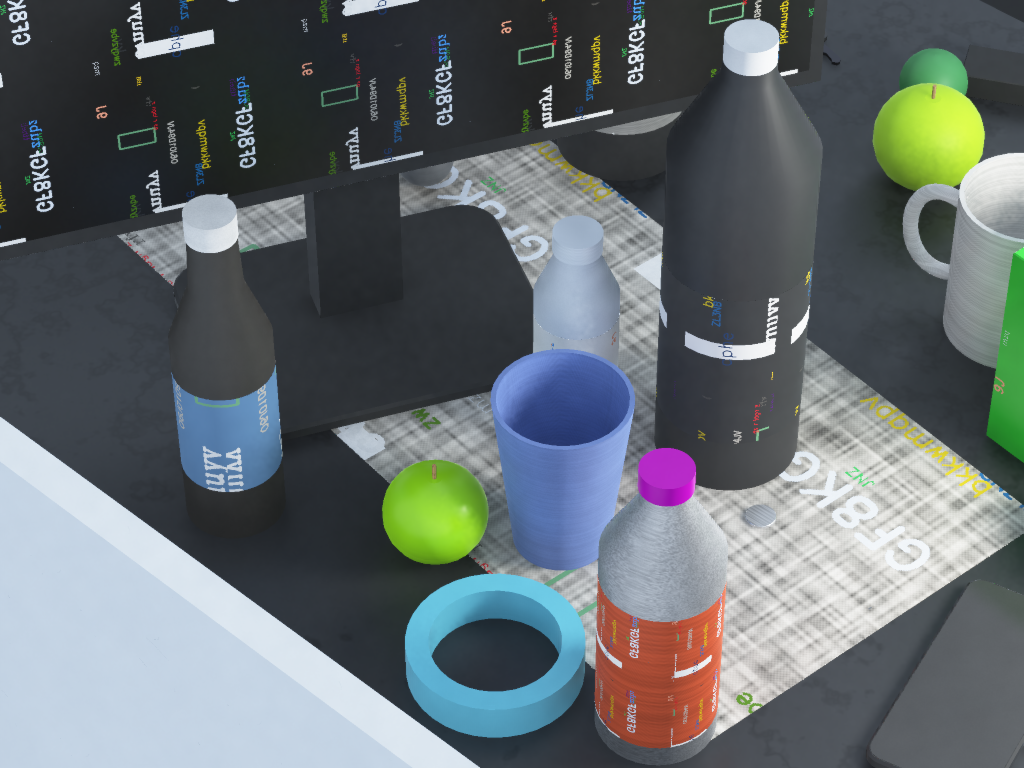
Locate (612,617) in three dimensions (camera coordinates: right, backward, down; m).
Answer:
(0.054, -1.651, 0.125)

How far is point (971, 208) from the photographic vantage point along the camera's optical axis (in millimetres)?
1943

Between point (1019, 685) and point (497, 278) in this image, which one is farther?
point (497, 278)

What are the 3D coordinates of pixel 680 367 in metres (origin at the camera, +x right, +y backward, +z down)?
(0.099, -1.818, -0.010)

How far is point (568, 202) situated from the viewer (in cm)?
206.2

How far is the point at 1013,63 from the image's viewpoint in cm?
214.0

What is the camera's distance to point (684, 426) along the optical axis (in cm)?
184.6

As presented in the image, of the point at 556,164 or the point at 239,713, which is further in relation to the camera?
the point at 556,164

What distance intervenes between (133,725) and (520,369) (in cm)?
36.3

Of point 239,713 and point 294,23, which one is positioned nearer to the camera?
point 239,713

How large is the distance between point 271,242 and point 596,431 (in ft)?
1.060

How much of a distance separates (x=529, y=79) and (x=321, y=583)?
1.088 ft

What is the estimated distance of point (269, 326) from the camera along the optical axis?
1766 mm

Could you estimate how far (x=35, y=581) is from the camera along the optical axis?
60.26 inches

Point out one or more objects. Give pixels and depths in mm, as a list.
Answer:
- bottle [737,268]: 1745 mm
- cup [561,479]: 1756 mm

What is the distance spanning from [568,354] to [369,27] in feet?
0.737

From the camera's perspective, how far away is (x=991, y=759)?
5.609 ft

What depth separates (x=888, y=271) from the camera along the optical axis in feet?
6.603
